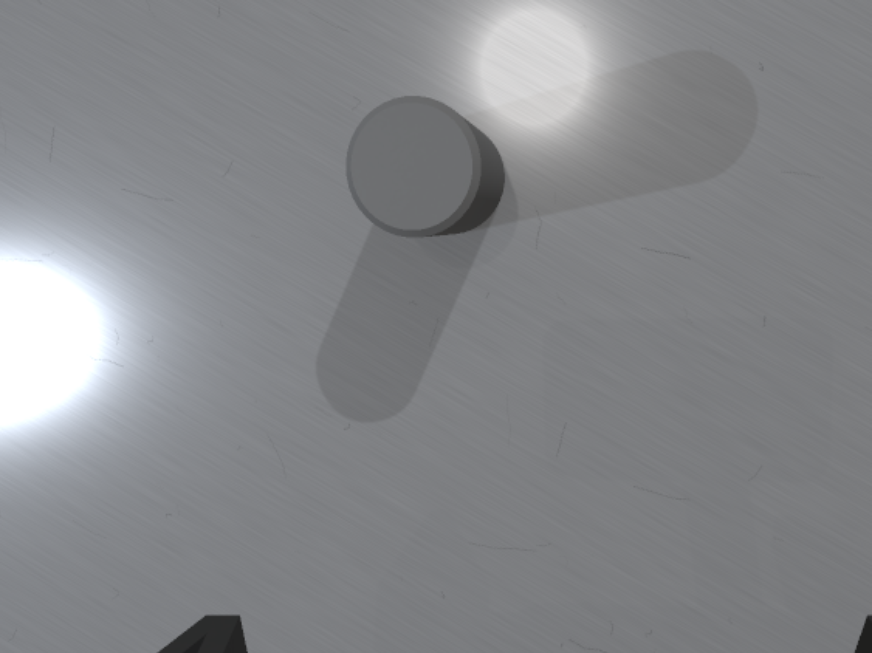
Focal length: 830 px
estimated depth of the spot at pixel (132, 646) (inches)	9
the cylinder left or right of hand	left
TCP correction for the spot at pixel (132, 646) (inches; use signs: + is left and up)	(4, -4)
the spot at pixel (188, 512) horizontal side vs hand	left
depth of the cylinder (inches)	6
